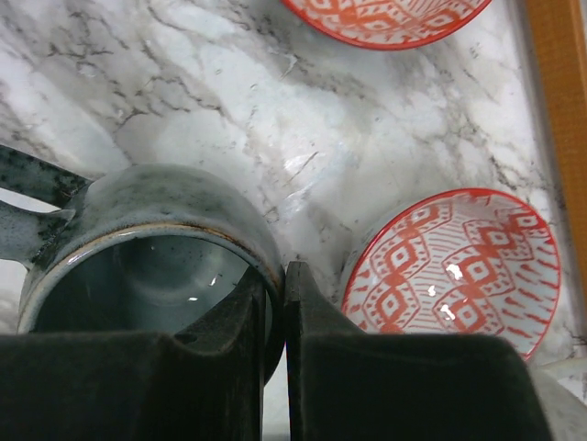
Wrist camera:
Looking at this photo, what's the depth of the surface at (453, 222) (meters)?

That's 0.204 metres.

Looking at this photo, what's the depth of the surface at (286, 137) (meters)?

That's 0.192 metres.

Looking at this photo, what's the depth of the surface at (443, 212) (meters)?

That's 0.199 metres.

Looking at this photo, what's the depth of the surface at (566, 252) (meters)?

That's 0.250 metres.

Looking at this photo, what's the depth of the surface at (264, 266) (meters)?

That's 0.116 metres.

